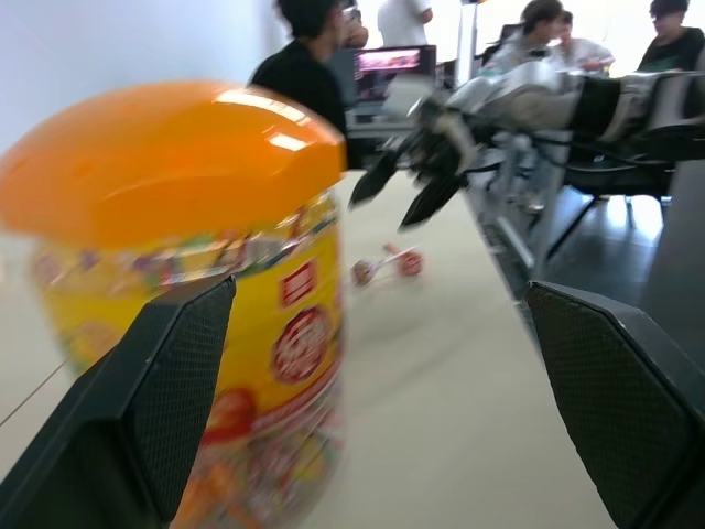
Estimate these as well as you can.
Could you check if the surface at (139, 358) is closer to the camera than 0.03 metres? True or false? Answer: False.
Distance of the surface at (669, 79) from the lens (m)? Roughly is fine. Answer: Approximately 0.37 metres.
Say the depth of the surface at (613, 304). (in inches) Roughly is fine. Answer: Approximately 3 inches.
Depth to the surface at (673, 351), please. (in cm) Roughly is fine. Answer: Approximately 6 centimetres.
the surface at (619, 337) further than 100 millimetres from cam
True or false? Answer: False.
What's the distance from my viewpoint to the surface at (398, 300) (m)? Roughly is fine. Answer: Approximately 0.44 metres.
